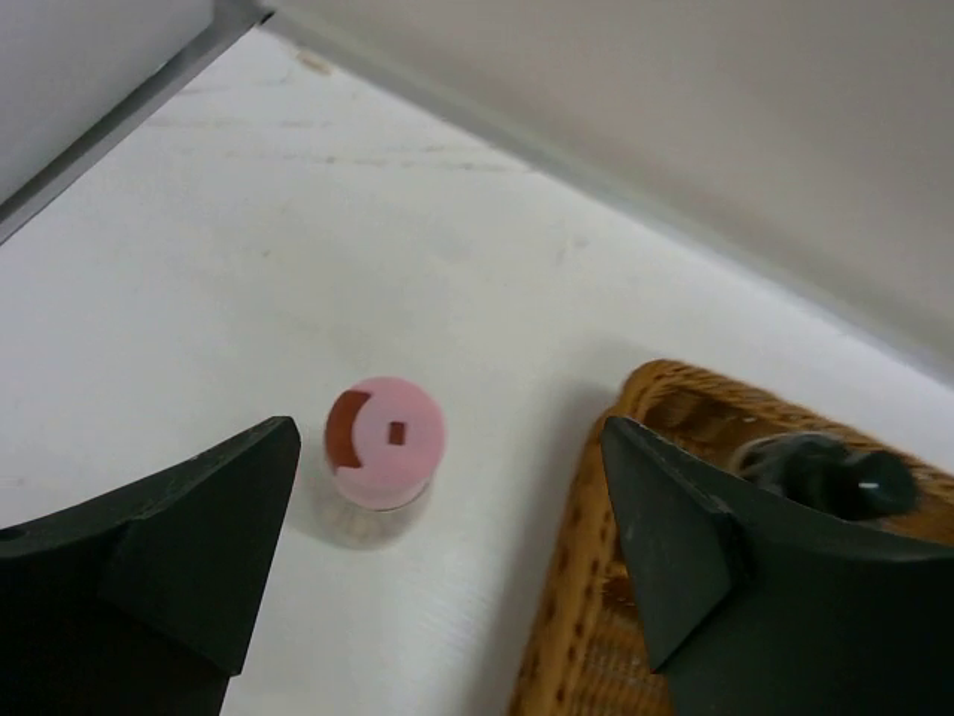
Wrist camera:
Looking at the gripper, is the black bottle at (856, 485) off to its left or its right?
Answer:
right
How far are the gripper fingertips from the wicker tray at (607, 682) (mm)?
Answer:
approx. 219 millimeters
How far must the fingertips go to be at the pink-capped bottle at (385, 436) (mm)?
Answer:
approx. 79 millimeters
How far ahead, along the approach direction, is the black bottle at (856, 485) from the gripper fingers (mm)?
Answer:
approx. 21 millimeters
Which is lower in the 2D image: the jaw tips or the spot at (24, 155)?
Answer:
the jaw tips
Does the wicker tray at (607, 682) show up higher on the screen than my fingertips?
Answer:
no
